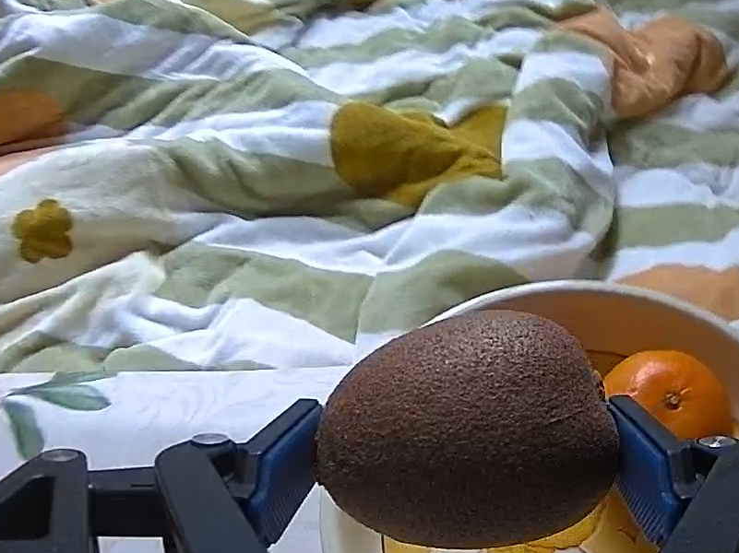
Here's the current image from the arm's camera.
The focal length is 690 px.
Q: Teleop here, how wide is the kiwi so I can set the jaws?
A: The estimated width of the kiwi is 2 inches.
Q: From the camera, how far is the kiwi?
A: The z-distance from the camera to the kiwi is 5 inches.
Q: i need the depth for the orange near (667, 383)
A: The scene depth at the orange near (667, 383) is 9 inches.
